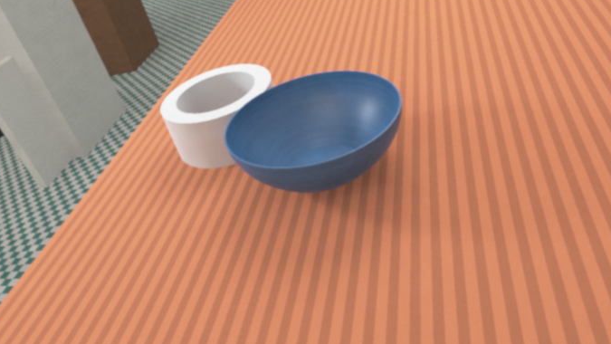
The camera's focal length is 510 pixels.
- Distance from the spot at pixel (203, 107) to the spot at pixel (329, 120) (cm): 14.1
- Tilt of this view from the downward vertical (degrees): 55
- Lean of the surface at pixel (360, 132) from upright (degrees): 50
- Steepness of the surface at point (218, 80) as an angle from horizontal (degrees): 89
